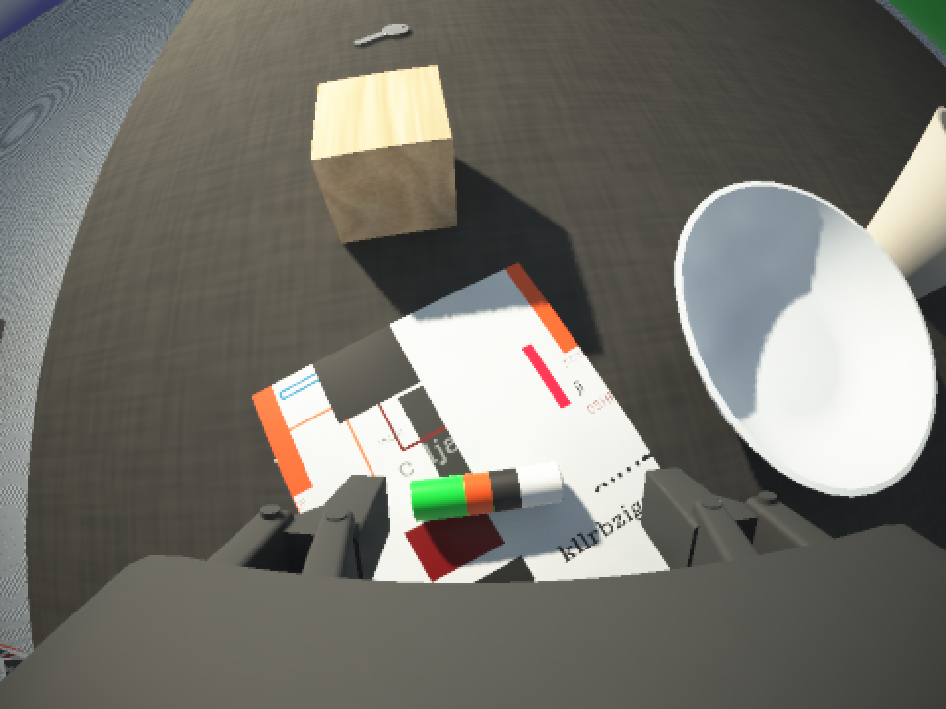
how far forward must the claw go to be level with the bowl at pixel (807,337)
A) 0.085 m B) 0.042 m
A)
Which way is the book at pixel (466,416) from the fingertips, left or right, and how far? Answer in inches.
0.6 in left.
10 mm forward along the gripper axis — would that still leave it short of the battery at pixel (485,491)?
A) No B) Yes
B)
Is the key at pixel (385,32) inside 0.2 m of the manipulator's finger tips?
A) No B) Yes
A)
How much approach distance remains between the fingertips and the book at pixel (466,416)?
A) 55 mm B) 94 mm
A)
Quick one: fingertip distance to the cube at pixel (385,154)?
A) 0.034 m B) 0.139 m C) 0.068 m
B)
